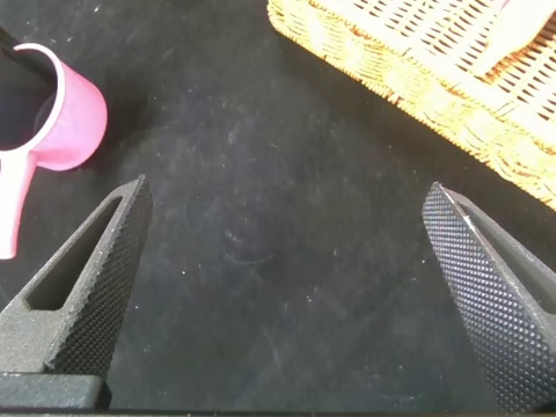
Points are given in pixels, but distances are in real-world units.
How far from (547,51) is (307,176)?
6.68 inches

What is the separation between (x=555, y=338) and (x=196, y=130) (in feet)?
0.863

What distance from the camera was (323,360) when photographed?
0.244 metres

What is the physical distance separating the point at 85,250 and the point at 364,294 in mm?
190

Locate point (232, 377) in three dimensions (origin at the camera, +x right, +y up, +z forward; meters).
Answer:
(-0.031, -0.115, 0.254)

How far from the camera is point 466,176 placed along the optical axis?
0.805 feet

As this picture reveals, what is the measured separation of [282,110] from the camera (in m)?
0.280

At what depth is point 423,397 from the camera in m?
0.229

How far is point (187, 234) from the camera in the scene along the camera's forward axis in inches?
10.97

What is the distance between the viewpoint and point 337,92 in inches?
10.76

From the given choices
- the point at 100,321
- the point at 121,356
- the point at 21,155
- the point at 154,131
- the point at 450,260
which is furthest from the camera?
the point at 154,131

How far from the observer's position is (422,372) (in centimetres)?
23.1

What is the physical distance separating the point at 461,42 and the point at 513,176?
0.098m

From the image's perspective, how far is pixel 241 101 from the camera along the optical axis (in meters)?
0.288

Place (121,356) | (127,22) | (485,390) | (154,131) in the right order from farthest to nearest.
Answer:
1. (127,22)
2. (154,131)
3. (121,356)
4. (485,390)

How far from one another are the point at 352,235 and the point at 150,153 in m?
0.170

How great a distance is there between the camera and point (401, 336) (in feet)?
0.779

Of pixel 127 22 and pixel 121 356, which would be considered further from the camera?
pixel 127 22

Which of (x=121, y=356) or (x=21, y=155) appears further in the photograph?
(x=121, y=356)

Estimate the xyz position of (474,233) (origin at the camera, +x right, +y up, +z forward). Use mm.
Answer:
(49, -6, 97)

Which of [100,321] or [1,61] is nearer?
[100,321]

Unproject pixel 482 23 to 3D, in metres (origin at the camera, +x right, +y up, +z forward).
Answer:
(0.136, 0.123, 0.257)

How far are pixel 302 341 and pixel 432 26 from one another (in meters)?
0.231
